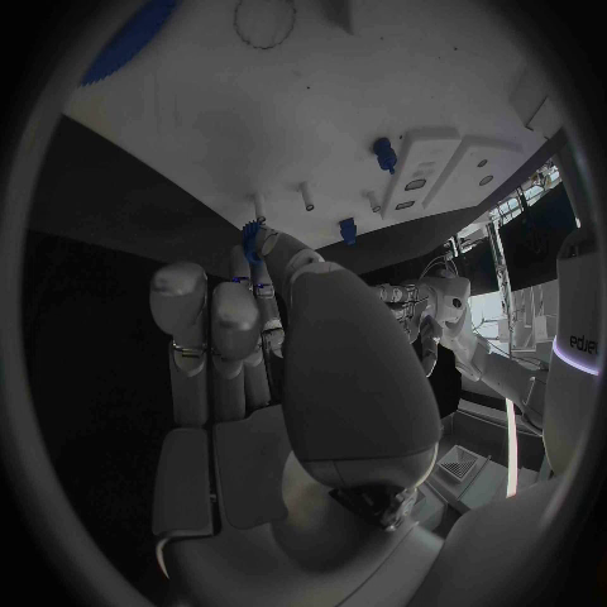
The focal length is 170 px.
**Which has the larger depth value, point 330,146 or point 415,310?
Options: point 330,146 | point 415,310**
point 415,310

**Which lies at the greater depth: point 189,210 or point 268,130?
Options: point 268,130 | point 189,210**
point 189,210

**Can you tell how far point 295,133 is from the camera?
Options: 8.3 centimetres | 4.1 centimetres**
8.3 centimetres

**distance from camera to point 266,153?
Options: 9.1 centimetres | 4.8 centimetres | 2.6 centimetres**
9.1 centimetres

